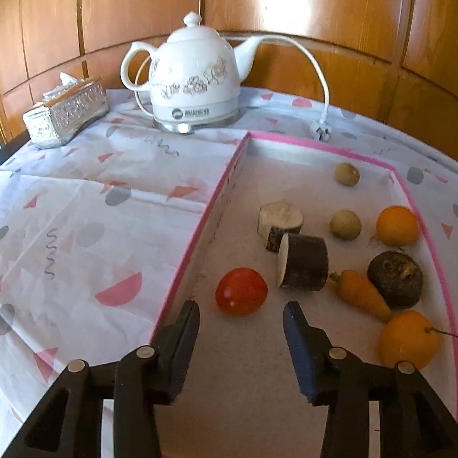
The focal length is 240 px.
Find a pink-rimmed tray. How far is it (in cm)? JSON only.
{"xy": [241, 417], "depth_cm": 10.3}
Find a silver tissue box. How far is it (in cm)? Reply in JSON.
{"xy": [68, 108], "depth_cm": 31.2}
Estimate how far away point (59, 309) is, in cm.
13.6
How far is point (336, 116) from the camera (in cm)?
37.2
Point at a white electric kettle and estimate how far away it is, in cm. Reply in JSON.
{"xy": [197, 73], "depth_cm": 26.7}
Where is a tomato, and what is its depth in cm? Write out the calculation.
Location: (241, 294)
Opposite edges: (217, 304), (264, 280)
Apparent span = √((264 - 217)² + (304 - 280)²) = 53 px
True span ≈ 3.1 cm
Depth = focal length × true span / apparent span = 240 × 3.1 / 53 = 14.0 cm
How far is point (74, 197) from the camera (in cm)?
22.5
